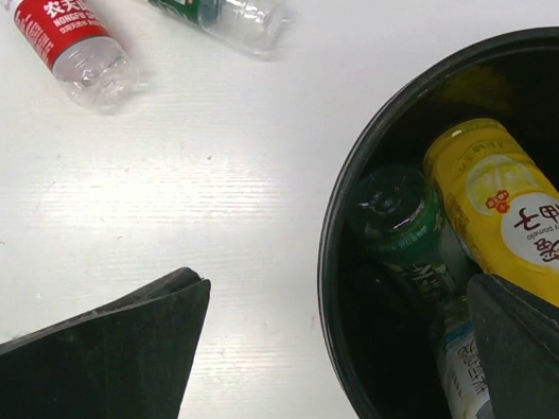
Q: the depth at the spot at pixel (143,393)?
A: about 0.108 m
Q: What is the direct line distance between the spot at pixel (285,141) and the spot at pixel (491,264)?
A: about 0.267 m
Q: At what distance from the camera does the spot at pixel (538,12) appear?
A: about 0.471 m
